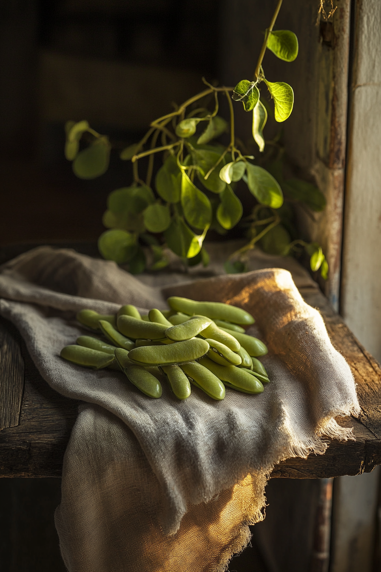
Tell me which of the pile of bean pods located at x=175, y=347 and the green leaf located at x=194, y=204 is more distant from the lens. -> The green leaf.
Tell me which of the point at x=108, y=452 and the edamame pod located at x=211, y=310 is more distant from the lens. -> The edamame pod located at x=211, y=310.
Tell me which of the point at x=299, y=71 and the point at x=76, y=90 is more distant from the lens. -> The point at x=76, y=90.
